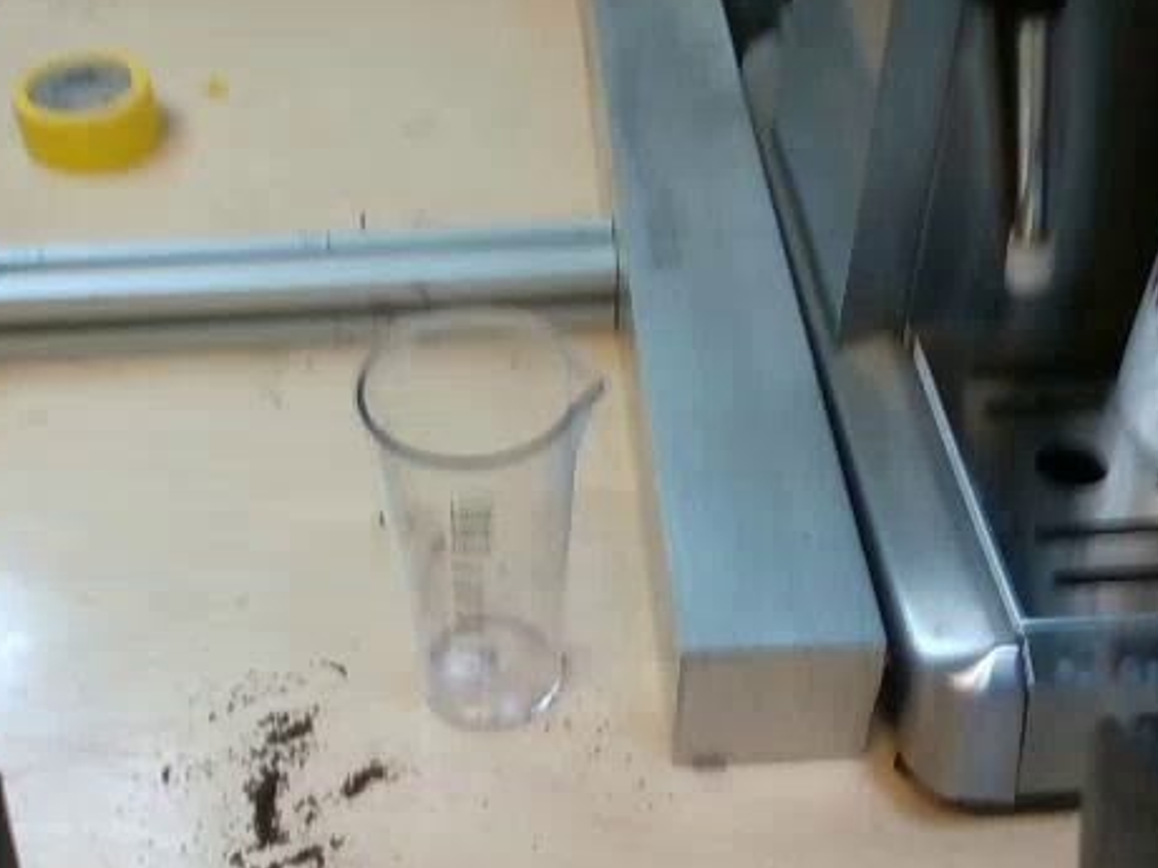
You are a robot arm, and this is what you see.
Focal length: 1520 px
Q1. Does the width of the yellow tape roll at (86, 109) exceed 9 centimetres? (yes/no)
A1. No.

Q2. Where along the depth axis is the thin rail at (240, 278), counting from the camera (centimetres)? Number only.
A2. 53.1

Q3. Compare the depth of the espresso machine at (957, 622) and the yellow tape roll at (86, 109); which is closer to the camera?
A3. espresso machine

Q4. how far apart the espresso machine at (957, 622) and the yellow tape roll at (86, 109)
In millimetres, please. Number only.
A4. 410

